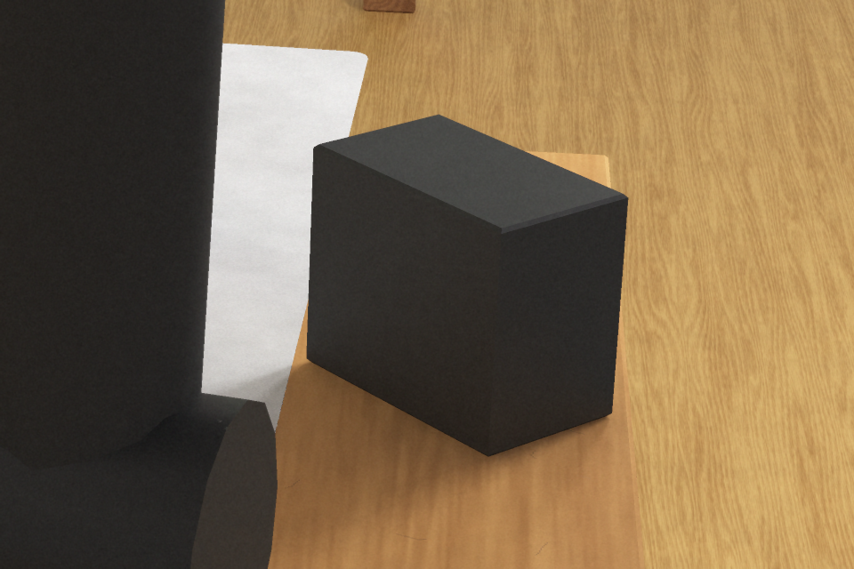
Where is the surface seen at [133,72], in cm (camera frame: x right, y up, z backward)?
(-6.6, 4.8, -71.0)

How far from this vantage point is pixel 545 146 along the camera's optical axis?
13.795ft

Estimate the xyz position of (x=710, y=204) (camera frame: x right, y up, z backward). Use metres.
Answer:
(0.363, 0.102, -4.031)

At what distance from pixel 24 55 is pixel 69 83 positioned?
0.013 m

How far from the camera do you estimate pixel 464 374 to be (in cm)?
114.6

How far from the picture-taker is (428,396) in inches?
45.86

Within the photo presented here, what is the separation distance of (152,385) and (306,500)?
38.0 cm

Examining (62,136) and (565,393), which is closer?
(62,136)

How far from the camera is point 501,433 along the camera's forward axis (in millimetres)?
1147

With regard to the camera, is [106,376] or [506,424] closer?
[106,376]

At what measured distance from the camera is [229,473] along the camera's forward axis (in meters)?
0.744

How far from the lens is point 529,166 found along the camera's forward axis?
1172 millimetres

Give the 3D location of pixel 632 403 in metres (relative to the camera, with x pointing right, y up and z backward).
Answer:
(0.226, -0.131, -3.460)

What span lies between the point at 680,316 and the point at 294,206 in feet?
7.707

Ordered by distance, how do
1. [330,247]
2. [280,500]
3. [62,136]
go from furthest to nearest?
[330,247], [280,500], [62,136]

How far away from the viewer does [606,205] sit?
3.754 feet

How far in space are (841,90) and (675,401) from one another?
1.129m

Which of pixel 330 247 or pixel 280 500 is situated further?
pixel 330 247

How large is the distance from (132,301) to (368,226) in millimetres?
447

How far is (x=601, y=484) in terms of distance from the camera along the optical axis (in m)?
1.131

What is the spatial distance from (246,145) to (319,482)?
1.127 feet

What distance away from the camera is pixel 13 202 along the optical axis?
2.364 feet

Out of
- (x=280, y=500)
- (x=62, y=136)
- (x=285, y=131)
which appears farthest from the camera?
(x=285, y=131)
